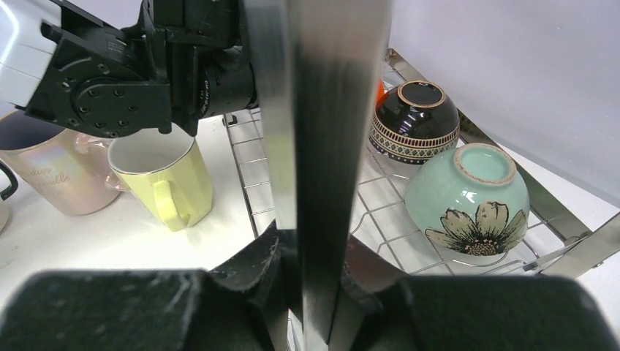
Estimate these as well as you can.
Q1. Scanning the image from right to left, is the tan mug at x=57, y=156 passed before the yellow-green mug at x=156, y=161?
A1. No

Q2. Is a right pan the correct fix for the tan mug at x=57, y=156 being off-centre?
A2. No

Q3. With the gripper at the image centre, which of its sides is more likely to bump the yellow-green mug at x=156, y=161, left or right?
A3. Left

